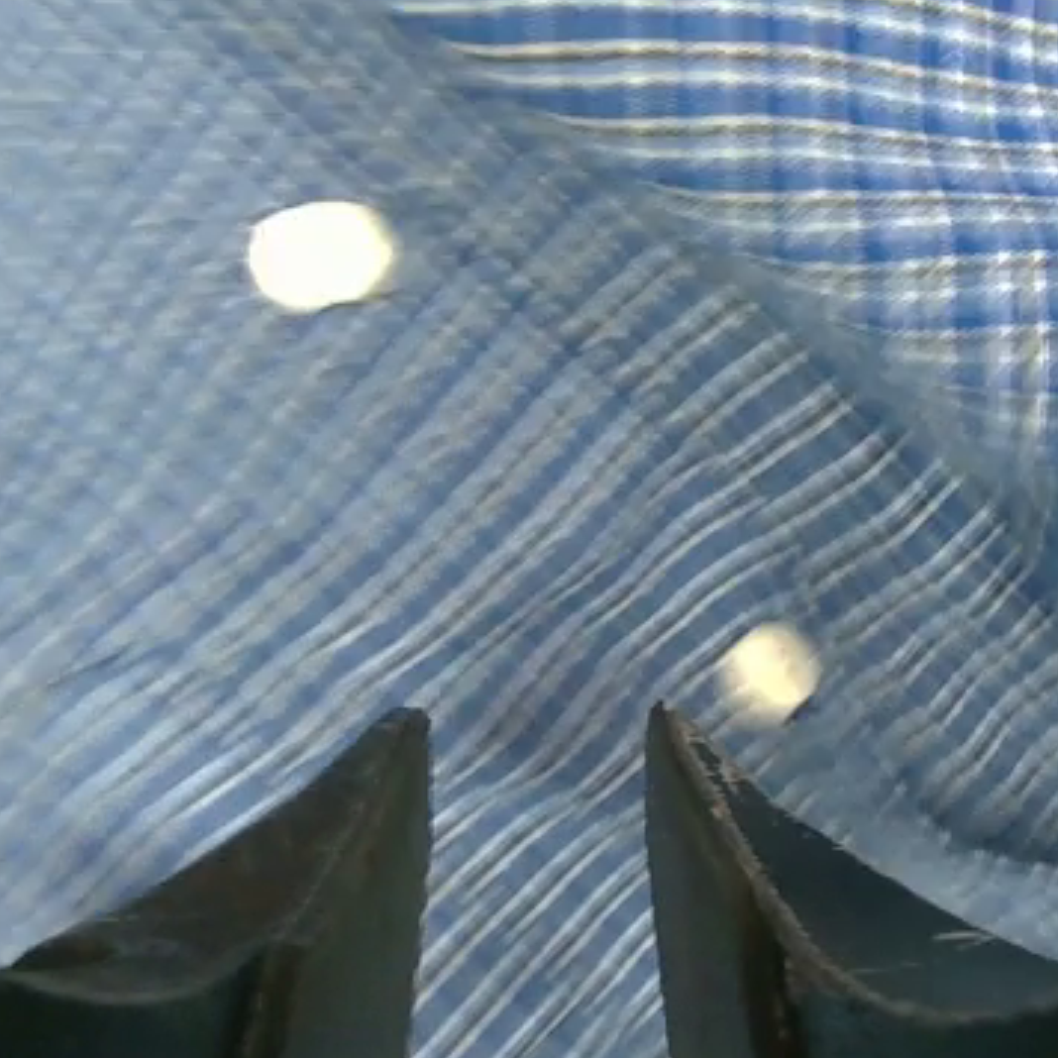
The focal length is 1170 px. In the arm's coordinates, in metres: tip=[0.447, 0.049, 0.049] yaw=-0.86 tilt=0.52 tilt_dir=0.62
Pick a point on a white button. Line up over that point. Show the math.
White button: pixel (328, 251)
Where the gripper would land: (533, 703)
Offset right in the image ≈ -0.024 m
Offset up in the image ≈ 0.059 m
Image right, in the arm's axes = (cos(yaw), sin(yaw)) = (cos(-0.86), sin(-0.86)) = (0.652, -0.758)
Image up, in the arm's axes = (-sin(yaw), cos(yaw)) = (0.758, 0.652)
Move = offset right × image right + offset up × image up = -0.024 × (0.652, -0.758) + 0.059 × (0.758, 0.652) = (0.029, 0.057) m
Target = tip + move = (0.447, 0.049) + (0.029, 0.057) = (0.476, 0.106) m
Length of the move = √(0.029² + 0.057²) = 0.064 m
Lined up before moving (within 0.02 m)? 0.064 ≥ 0.02, so no
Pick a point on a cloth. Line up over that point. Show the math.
Cloth: pixel (934, 271)
Where the gripper would land: (533, 703)
Offset right in the image ≈ 0.045 m
Offset up in the image ≈ 0.057 m
Image right, in the arm's axes = (cos(yaw), sin(yaw)) = (cos(-0.86), sin(-0.86)) = (0.652, -0.758)
Image up, in the arm's axes = (-sin(yaw), cos(yaw)) = (0.758, 0.652)
Move = offset right × image right + offset up × image up = 0.045 × (0.652, -0.758) + 0.057 × (0.758, 0.652) = (0.073, 0.003) m
Target = tip + move = (0.447, 0.049) + (0.073, 0.003) = (0.520, 0.052) m
Length of the move = √(0.073² + 0.003²) = 0.073 m
Lined up before moving (within 0.02 m)? 0.073 ≥ 0.02, so no
